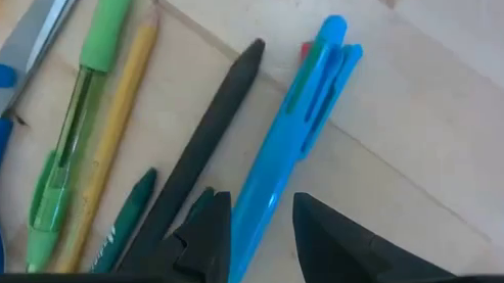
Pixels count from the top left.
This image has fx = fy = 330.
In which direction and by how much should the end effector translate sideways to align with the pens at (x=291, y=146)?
right: 1.1 centimetres
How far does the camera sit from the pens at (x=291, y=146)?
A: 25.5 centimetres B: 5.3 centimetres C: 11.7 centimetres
C
